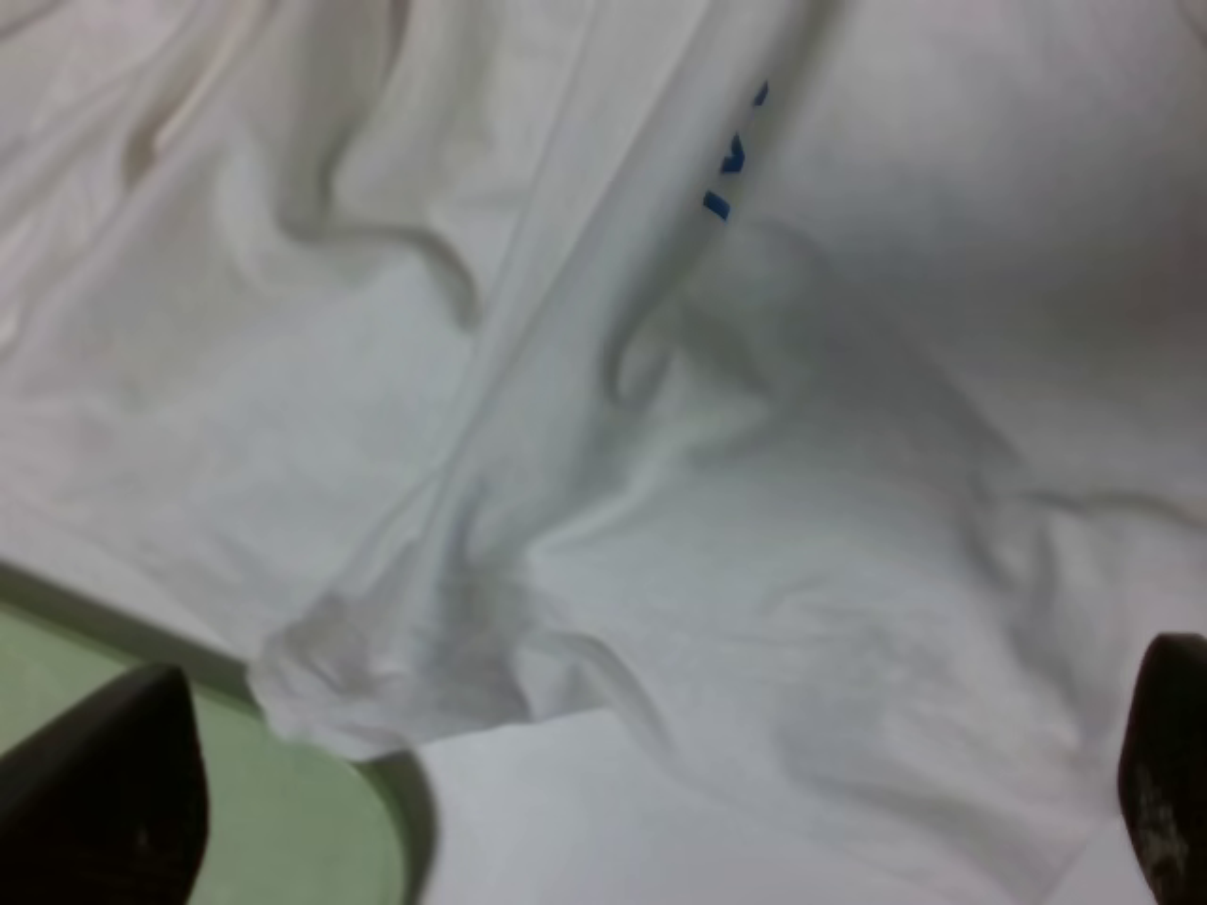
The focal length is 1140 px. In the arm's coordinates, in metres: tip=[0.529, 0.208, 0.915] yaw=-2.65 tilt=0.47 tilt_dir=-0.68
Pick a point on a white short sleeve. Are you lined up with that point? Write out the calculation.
White short sleeve: at (568, 474)
Spot straight below the gripper: (751, 598)
Gap right in the image ~ -0.042 m
Gap up in the image ~ 0.030 m
Image right, in the arm's axes = (cos(yaw), sin(yaw)) = (cos(-2.65), sin(-2.65)) = (-0.882, -0.472)
Image up, in the arm's axes = (-sin(yaw), cos(yaw)) = (0.472, -0.882)
Move = gap right * image right + gap up * image up = -0.042 * (-0.882, -0.472) + 0.030 * (0.472, -0.882) = (0.051, -0.007) m
Goal = tip + move = (0.529, 0.208) + (0.051, -0.007) = (0.580, 0.201) m
Length of the move = sqrt(0.051**2 + (-0.007)**2) = 0.051 m
Lined up (within 0.02 m)? 0.051 >= 0.02, so no
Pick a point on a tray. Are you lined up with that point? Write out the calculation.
Tray: at (285, 838)
Spot straight below the gripper: (751, 598)
Gap right in the image ~ -0.126 m
Gap up in the image ~ -0.065 m
Image right, in the arm's axes = (cos(yaw), sin(yaw)) = (cos(-2.65), sin(-2.65)) = (-0.882, -0.472)
Image up, in the arm's axes = (-sin(yaw), cos(yaw)) = (0.472, -0.882)
Move = gap right * image right + gap up * image up = -0.126 * (-0.882, -0.472) + (-0.065) * (0.472, -0.882) = (0.080, 0.117) m
Goal = tip + move = (0.529, 0.208) + (0.080, 0.117) = (0.609, 0.325) m
Length of the move = sqrt(0.080**2 + 0.117**2) = 0.142 m
Lined up (within 0.02 m)? 0.142 >= 0.02, so no
